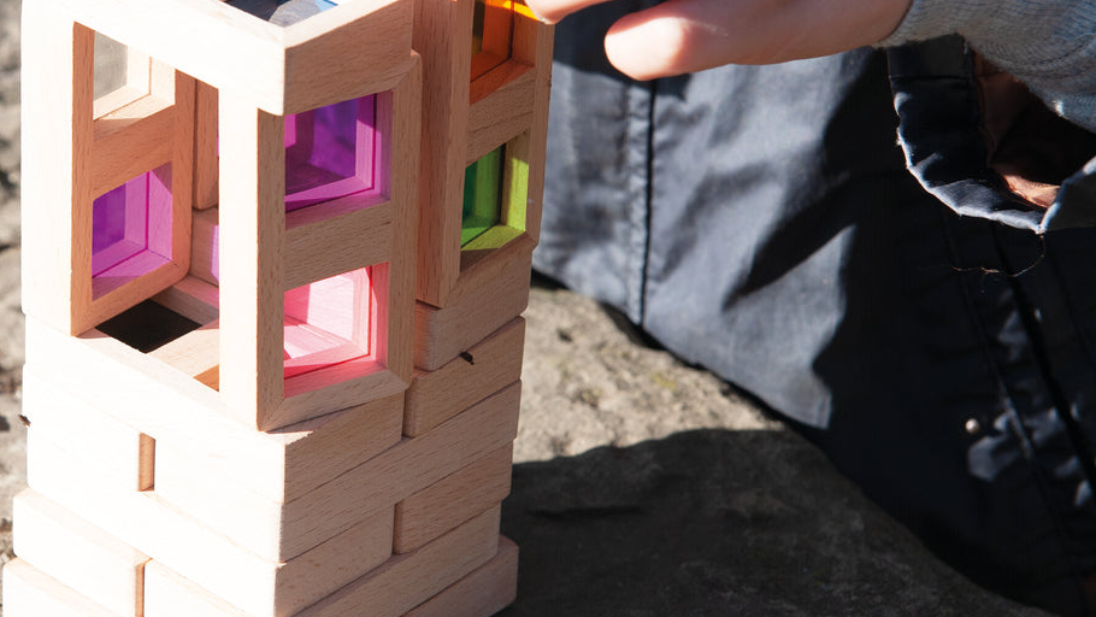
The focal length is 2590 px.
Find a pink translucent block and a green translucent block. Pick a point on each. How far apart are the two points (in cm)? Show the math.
Pink translucent block: pixel (130, 229), depth ~ 56.9 cm
Green translucent block: pixel (494, 201), depth ~ 55.5 cm
Offset across the image ~ 7.9 cm
Depth offset = 56.9 - 55.5 = 1.4 cm
Total distance = sqrt(offset across the image**2 + depth offset**2) = sqrt(7.9**2 + 1.4**2) = 8.0 cm
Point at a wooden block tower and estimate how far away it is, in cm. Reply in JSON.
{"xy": [269, 283], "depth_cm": 50.1}
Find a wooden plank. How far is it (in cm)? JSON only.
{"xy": [201, 416], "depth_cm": 52.3}
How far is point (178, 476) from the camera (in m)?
0.54
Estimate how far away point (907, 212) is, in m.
0.63
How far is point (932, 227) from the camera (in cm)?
62.0
